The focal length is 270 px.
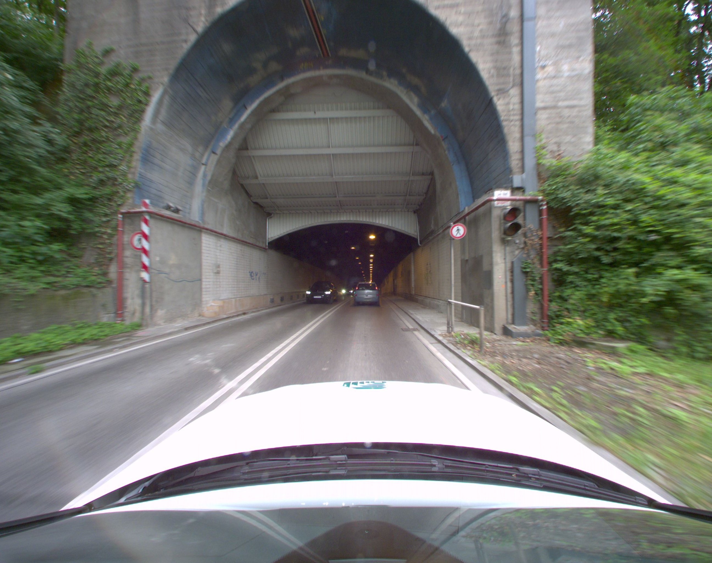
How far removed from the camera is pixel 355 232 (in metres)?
20.3

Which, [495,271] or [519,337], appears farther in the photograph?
[495,271]

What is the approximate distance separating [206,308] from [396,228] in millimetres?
11302

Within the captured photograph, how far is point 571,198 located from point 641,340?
339 centimetres

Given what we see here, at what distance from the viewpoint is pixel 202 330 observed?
8.28 m

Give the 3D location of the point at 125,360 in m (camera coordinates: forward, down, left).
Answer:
(5.16, 1.55, 4.57)

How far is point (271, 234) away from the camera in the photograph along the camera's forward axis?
17147 millimetres

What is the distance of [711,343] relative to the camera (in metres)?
4.36

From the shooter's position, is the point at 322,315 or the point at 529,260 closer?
the point at 529,260

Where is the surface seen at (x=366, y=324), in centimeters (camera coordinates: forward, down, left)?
(958, 157, -20)

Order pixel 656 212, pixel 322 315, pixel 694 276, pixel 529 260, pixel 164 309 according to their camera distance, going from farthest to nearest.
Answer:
pixel 322 315 → pixel 164 309 → pixel 529 260 → pixel 656 212 → pixel 694 276

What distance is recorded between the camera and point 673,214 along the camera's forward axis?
516 centimetres

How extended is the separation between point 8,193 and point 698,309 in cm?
863

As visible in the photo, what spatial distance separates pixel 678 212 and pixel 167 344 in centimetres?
1129

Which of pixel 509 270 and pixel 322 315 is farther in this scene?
pixel 322 315

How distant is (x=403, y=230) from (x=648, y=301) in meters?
12.6

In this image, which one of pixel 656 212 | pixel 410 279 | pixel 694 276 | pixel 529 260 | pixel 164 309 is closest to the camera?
pixel 694 276

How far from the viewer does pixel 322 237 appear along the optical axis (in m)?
21.3

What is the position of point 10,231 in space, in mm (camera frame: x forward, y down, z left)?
(1830, -330, 2405)

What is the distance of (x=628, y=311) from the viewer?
543 cm

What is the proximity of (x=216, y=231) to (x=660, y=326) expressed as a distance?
45.3ft

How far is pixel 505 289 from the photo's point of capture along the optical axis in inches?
280

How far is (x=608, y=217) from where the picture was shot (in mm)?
5862
